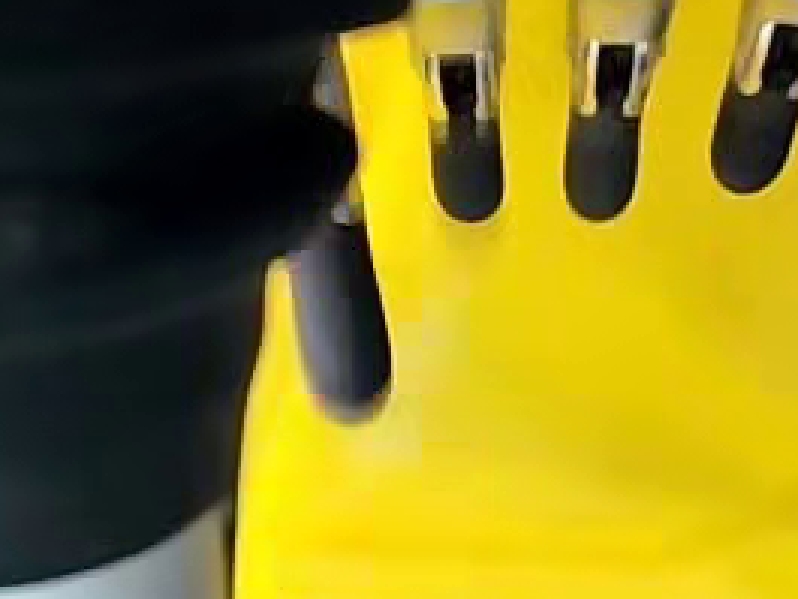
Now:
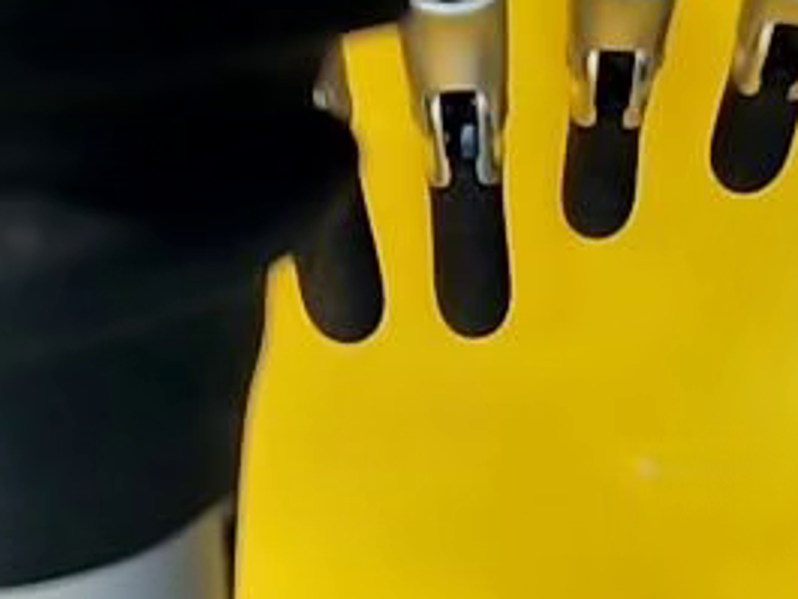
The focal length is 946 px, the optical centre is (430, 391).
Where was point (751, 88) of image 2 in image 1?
on the gripper
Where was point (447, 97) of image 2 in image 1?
on the gripper
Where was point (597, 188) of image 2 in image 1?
on the gripper
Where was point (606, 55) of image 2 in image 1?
on the gripper
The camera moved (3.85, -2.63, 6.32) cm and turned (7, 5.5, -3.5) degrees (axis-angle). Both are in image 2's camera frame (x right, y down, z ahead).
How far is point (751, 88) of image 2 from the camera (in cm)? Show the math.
In image 1: it moves with the camera, so can't triangulate
Depth by eye ≈ 14.3 cm
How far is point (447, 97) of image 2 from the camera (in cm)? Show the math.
In image 1: it moves with the camera, so can't triangulate
Depth by eye ≈ 14.1 cm
